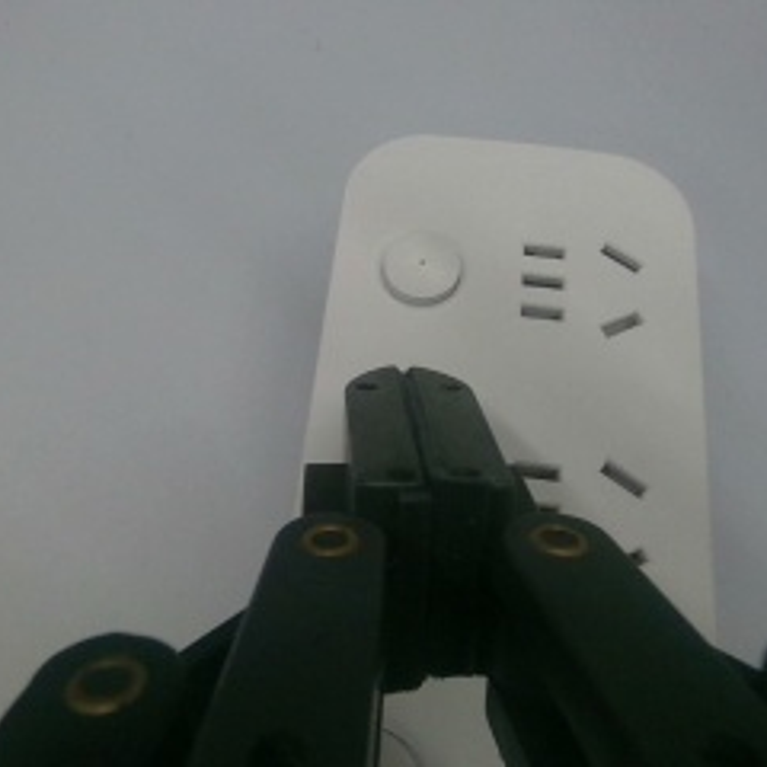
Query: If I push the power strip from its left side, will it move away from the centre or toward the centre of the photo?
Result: away from the centre
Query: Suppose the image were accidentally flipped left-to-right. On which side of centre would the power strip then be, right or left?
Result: left
